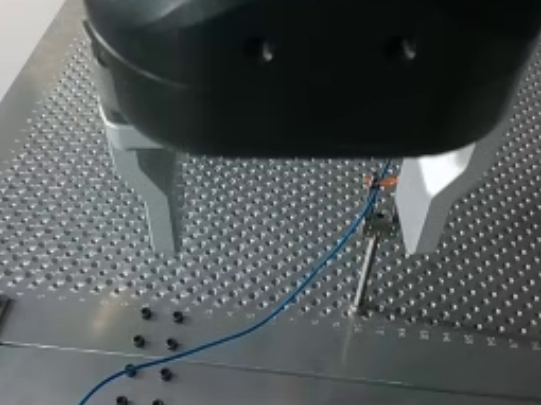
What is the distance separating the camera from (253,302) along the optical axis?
24.12 inches

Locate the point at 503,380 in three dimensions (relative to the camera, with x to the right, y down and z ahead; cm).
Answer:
(20.1, 15.4, 56.6)

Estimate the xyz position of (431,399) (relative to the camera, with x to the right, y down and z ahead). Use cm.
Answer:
(13.6, 16.6, 54.9)

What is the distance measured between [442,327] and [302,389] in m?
0.149

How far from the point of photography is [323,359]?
0.572 metres

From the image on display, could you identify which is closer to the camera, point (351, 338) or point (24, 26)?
point (351, 338)

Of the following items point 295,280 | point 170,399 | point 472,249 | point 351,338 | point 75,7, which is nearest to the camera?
point 170,399

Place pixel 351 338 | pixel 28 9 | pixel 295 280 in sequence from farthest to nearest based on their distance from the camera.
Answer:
pixel 28 9 → pixel 295 280 → pixel 351 338

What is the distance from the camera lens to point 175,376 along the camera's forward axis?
21.64 inches

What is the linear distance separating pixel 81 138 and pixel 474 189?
46.6cm

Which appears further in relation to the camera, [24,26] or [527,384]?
[24,26]

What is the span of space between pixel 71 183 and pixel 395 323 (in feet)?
1.258

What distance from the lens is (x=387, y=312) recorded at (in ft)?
2.011

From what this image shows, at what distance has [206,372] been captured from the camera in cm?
55.5

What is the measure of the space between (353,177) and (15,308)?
390mm

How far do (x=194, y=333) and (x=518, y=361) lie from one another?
290 mm

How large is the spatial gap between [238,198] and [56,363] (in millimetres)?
265

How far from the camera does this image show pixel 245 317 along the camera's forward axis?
60.0 cm

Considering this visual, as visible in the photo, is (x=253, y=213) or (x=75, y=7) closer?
(x=253, y=213)

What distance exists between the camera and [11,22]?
1.696 metres

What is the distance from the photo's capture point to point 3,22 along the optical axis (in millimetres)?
1698

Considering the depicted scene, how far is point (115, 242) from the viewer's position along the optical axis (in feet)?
2.160

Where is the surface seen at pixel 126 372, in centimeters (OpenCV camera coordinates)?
(-12.4, 14.6, 54.9)
